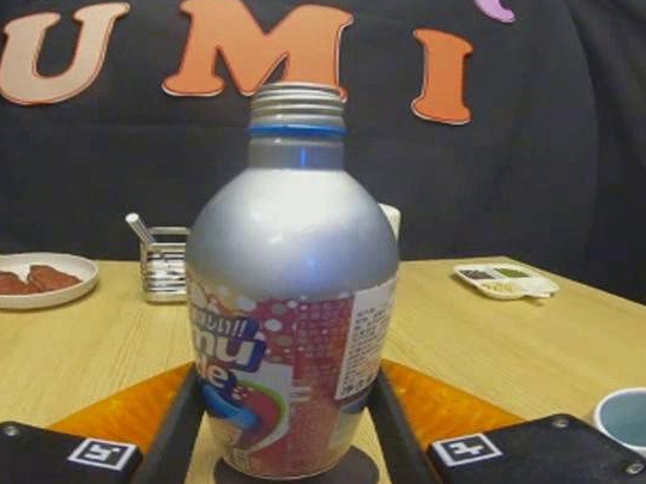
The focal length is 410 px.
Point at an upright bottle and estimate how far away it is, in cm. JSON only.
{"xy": [290, 308], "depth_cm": 9.6}
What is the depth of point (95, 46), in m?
0.58
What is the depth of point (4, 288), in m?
0.36
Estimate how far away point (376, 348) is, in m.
0.11
